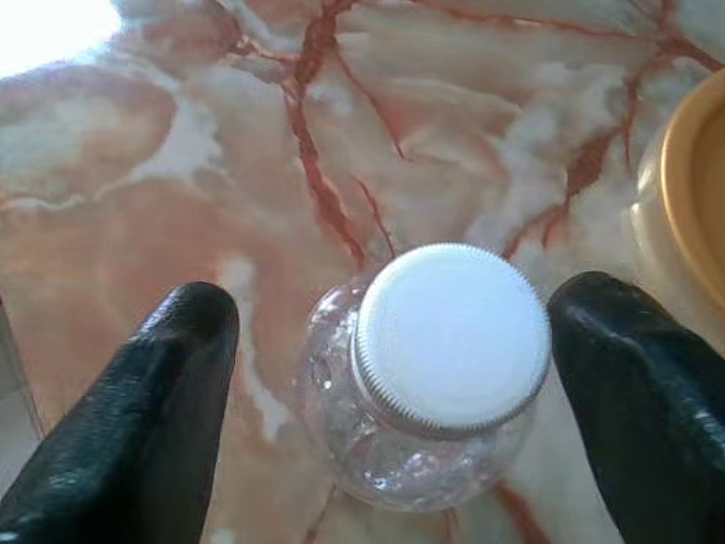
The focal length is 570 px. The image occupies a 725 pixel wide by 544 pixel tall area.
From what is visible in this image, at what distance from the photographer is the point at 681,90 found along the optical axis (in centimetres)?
27.3

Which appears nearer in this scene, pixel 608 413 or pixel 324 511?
pixel 608 413

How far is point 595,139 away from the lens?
259mm

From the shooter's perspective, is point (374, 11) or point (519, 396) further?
point (374, 11)

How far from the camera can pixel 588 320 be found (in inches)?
3.38

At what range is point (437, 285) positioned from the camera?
86 millimetres

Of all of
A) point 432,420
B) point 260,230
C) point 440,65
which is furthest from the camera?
point 440,65

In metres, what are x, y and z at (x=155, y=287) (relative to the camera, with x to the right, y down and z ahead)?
(-0.081, 0.006, 0.221)

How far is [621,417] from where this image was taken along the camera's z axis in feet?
0.251

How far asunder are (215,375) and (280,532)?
0.416ft

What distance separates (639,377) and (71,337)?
203mm

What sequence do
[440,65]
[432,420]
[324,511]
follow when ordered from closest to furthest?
1. [432,420]
2. [324,511]
3. [440,65]

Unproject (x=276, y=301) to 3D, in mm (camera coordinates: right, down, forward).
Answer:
(-34, 11, 220)

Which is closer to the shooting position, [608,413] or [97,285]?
[608,413]

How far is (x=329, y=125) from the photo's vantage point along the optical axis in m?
0.255

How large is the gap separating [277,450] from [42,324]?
0.337ft

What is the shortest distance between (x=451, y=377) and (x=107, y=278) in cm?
18.2

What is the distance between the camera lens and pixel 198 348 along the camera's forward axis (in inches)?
3.05

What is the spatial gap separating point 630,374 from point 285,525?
15.2 centimetres

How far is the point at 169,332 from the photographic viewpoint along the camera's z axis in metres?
0.077

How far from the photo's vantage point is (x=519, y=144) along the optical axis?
0.256m

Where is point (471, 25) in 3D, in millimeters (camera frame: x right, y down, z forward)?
(54, -123, 283)

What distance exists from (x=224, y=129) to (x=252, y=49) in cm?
4.8
